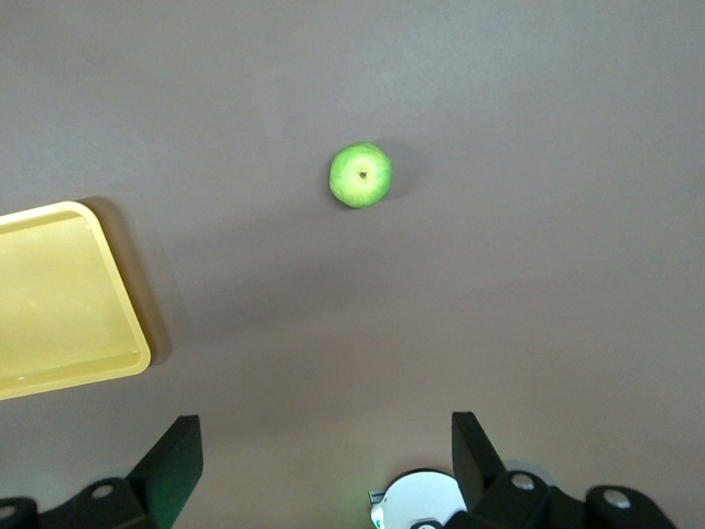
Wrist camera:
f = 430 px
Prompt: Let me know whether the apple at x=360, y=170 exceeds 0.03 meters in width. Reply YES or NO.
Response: YES

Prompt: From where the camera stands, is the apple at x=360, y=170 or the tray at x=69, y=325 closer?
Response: the apple

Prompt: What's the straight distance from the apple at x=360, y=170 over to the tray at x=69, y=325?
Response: 50.5 centimeters

